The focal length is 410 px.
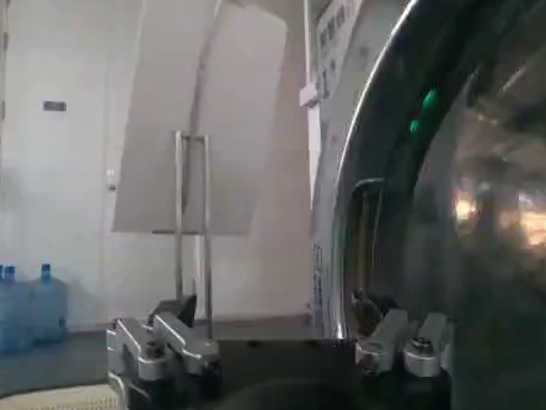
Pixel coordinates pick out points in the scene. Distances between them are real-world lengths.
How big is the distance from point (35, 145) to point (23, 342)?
1418mm

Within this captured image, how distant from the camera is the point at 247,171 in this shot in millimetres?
1634

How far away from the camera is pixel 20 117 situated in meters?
2.941

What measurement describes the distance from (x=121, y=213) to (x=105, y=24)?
259.9 cm

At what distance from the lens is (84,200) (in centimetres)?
307.3

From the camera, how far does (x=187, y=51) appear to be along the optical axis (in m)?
1.324

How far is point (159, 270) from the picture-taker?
324.9 centimetres

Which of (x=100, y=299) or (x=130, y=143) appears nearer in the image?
(x=130, y=143)

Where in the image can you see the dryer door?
(499, 219)

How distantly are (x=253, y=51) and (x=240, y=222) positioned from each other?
67.2cm

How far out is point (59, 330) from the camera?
270.8 cm

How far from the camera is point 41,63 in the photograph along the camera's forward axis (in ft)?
9.993

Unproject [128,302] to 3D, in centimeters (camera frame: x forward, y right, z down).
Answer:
(311.8, -112.7, 75.5)

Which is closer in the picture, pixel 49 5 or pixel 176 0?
pixel 176 0

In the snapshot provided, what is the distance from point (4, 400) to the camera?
933 mm

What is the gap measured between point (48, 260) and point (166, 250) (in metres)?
0.869

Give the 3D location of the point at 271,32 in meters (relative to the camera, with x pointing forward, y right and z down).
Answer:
(1.478, -0.008, -0.623)
